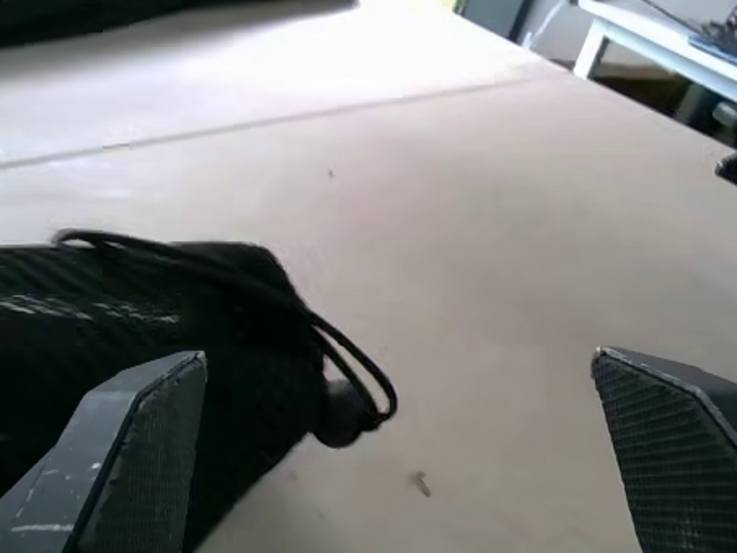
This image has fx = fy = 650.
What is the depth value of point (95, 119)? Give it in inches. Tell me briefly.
From the viewpoint of this photo, point (95, 119) is 12.1 inches away.
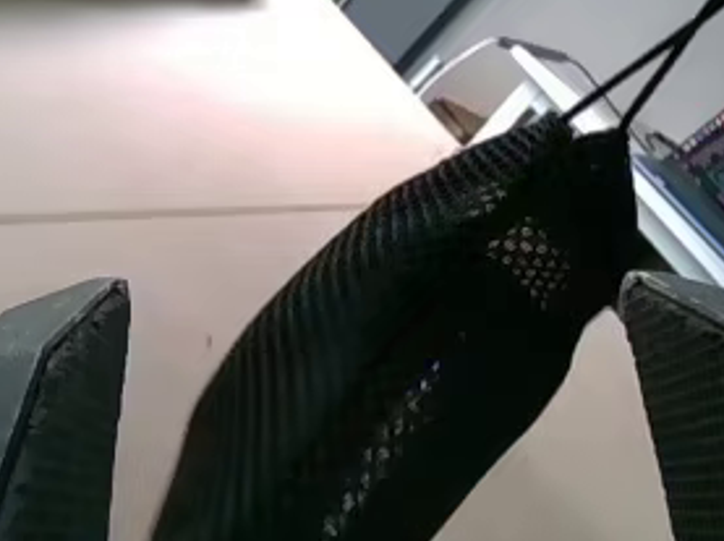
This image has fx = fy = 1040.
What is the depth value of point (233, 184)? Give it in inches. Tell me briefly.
From the viewpoint of this photo, point (233, 184) is 17.9 inches away.
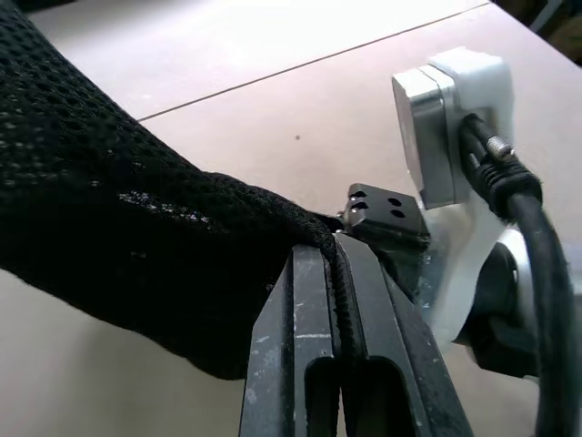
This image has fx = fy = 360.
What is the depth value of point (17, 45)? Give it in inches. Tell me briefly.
From the viewpoint of this photo, point (17, 45) is 4.3 inches away.
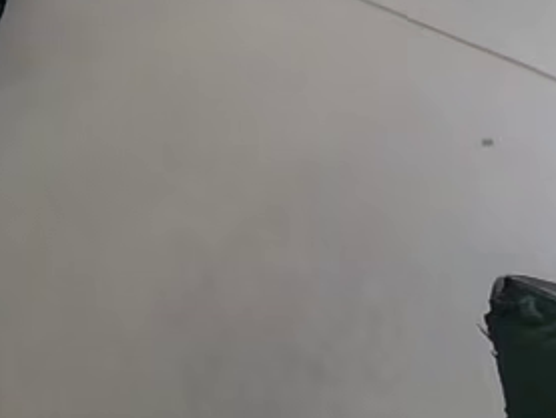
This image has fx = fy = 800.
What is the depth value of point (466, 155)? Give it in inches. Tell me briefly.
From the viewpoint of this photo, point (466, 155) is 10.6 inches away.
